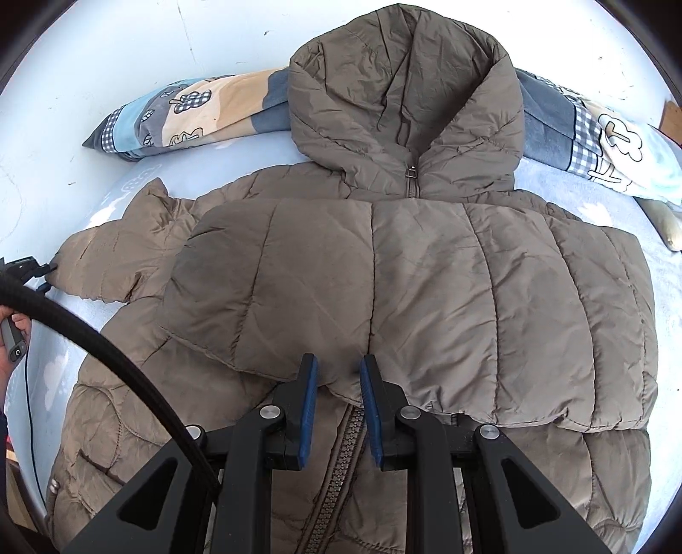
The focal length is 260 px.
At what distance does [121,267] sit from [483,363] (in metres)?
0.303

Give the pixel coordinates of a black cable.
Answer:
(111,354)

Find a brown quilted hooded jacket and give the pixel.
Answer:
[405,273]

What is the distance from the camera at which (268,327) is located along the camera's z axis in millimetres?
138

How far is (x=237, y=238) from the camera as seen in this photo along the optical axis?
0.542 feet

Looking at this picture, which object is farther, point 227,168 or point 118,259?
point 227,168

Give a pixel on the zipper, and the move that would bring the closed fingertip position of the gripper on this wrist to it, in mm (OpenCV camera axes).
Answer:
(341, 465), offset (2, 46, -23)

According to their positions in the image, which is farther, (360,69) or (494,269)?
(360,69)

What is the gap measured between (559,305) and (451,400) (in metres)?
0.091

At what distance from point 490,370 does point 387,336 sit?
0.190 ft

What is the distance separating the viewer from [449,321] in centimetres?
12.6

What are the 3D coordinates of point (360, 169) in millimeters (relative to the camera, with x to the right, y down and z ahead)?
(25, -127, 245)

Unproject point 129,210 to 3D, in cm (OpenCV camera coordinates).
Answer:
(-24.7, -10.0, 22.8)

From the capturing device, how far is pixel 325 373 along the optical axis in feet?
0.428

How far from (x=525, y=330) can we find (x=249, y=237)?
0.179 meters

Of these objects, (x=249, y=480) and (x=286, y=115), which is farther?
(x=286, y=115)

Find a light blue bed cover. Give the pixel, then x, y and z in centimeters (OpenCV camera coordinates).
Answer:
[273, 149], at (-10.7, -24.5, 38.8)

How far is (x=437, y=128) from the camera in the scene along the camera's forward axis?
0.866ft

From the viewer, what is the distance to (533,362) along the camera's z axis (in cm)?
10.7

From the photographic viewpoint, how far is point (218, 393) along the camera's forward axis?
0.131m

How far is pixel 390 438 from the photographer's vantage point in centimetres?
6.5
